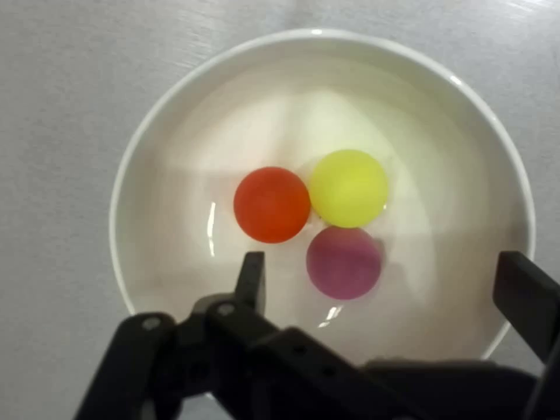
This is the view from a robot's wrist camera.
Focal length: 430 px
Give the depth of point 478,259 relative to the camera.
about 19.6 cm

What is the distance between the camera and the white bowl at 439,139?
about 19.1 cm

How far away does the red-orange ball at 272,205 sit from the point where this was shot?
about 20.4 cm

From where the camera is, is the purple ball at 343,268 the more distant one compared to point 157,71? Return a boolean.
false

